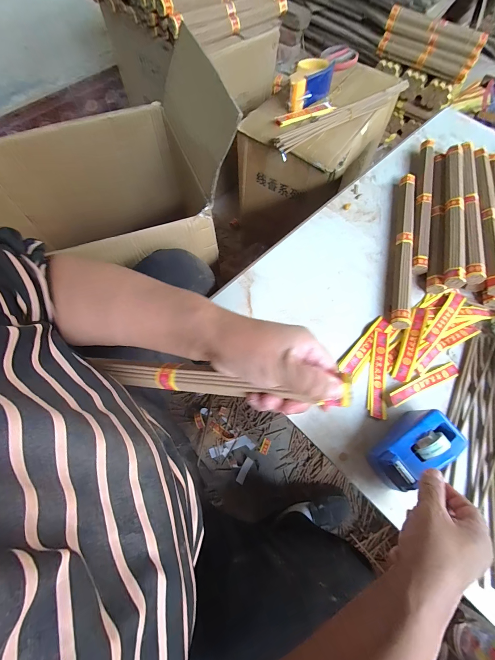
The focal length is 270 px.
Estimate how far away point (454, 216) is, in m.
0.46
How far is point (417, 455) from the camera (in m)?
0.30
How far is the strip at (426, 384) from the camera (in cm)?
39.0
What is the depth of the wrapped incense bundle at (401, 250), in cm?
45.2
